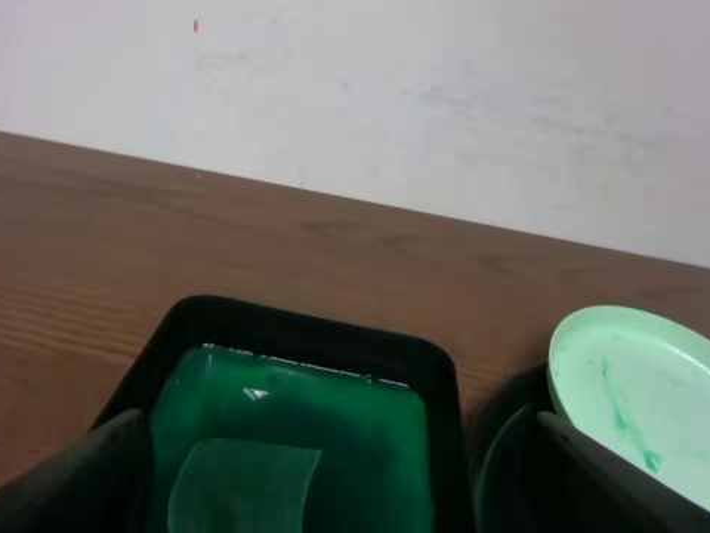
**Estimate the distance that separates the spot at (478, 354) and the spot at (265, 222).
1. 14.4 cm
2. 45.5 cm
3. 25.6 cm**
3. 25.6 cm

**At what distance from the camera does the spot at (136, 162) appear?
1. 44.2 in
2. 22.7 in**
2. 22.7 in

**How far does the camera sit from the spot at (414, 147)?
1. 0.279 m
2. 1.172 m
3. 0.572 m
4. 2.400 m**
3. 0.572 m

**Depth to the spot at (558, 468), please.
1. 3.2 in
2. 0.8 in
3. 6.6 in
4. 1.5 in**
1. 3.2 in

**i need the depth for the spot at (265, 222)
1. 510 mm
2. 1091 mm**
1. 510 mm

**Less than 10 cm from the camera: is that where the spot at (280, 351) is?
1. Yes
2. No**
2. No

